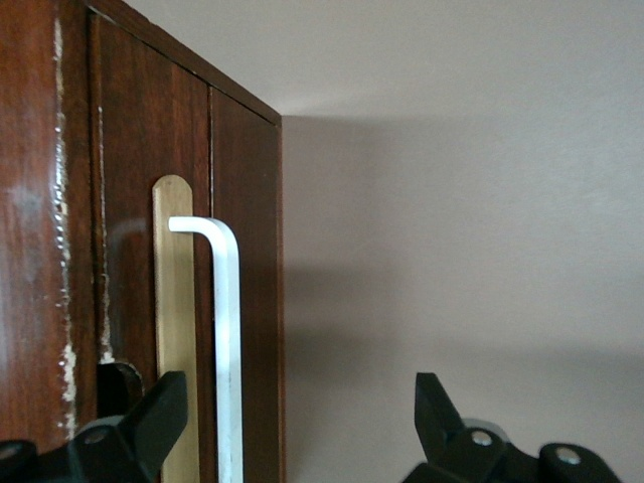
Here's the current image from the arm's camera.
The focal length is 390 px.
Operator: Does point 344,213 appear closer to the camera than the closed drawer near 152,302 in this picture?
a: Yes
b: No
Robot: b
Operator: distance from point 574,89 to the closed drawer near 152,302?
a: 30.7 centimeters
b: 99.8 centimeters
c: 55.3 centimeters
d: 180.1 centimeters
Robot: a
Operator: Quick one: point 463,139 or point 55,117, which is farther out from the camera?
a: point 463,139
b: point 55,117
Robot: a
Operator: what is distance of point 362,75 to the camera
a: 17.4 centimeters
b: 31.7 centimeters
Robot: b
